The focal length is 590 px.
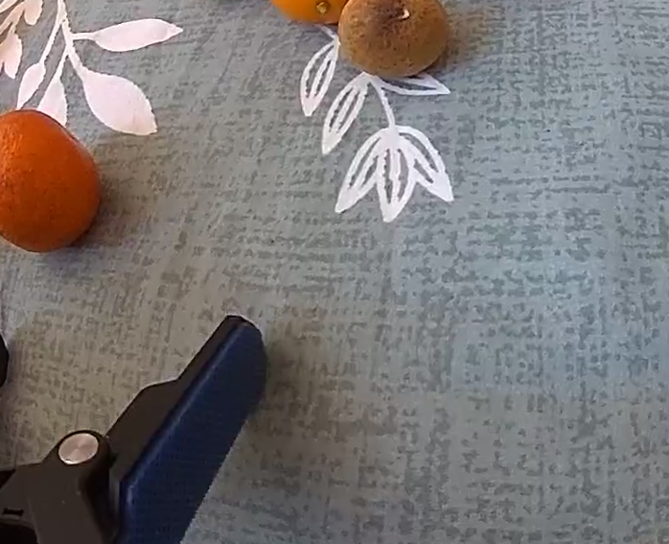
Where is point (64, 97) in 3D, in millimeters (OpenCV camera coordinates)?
(-97, -54, 185)

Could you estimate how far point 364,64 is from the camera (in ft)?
0.455

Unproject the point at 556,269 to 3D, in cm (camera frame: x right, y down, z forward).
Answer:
(4.4, 0.0, 11.3)

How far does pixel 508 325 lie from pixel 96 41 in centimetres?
17.3

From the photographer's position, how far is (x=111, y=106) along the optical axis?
177 mm

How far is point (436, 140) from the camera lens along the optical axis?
0.442ft

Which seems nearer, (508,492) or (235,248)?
(508,492)

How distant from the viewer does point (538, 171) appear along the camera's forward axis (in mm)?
124

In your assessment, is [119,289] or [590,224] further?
[119,289]

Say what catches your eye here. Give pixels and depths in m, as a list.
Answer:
- cloth-covered tabletop (598,201): 0.116 m

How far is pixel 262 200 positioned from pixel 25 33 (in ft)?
0.533

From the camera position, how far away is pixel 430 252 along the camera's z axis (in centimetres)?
12.4

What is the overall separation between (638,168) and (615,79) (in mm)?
26

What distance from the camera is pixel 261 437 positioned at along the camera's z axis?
4.58 inches

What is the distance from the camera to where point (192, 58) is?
6.85 inches

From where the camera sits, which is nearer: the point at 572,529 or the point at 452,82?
the point at 572,529

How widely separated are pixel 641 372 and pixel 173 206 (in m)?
0.117

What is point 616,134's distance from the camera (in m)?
0.120
